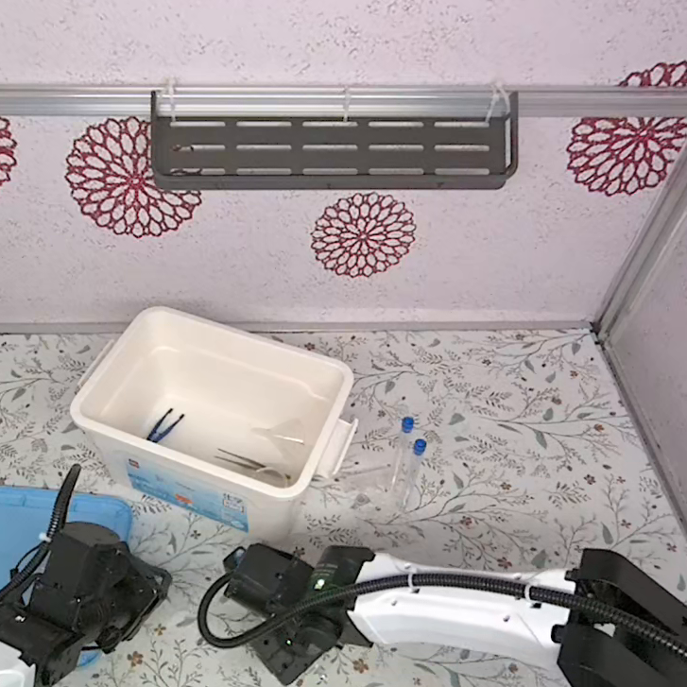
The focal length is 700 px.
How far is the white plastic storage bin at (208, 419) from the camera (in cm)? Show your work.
Edges: (82, 374), (335, 464)
Physical span: about 35.8 cm
Span in the image = sqrt((335 - 82)^2 + (464 - 374)^2) = 269 px
Depth = focal length * physical span / span in the image = 700 * 35.8 / 269 = 93.2 cm
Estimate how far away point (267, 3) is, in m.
0.87
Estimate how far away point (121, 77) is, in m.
0.94
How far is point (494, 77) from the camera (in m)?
0.95
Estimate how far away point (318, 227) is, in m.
1.14
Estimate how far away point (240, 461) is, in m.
1.05
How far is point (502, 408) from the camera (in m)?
1.14
